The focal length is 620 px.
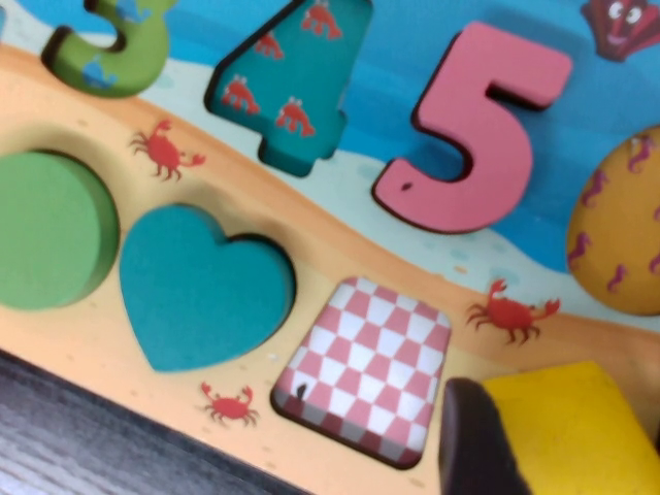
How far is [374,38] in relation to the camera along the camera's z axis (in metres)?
0.118

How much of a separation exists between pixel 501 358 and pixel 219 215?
0.204 feet

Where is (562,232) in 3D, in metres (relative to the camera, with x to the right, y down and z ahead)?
(0.045, -0.004, 0.116)

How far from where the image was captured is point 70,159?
13.0cm

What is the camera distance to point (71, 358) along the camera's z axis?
0.135m

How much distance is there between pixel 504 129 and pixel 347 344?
0.167ft

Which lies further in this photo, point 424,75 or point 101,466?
point 101,466

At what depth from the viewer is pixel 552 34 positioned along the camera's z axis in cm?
11.3

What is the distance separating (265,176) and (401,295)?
0.117 ft

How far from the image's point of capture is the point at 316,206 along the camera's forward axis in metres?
0.122

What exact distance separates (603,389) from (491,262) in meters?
0.030

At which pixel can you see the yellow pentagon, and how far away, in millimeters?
[562, 427], 107 millimeters

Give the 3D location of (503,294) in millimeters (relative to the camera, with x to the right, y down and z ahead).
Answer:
(35, 8, 119)

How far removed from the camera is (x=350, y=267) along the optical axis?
0.123m

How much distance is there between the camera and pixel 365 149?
12.0 centimetres

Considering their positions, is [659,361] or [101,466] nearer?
[659,361]

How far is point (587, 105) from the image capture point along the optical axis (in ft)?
0.372
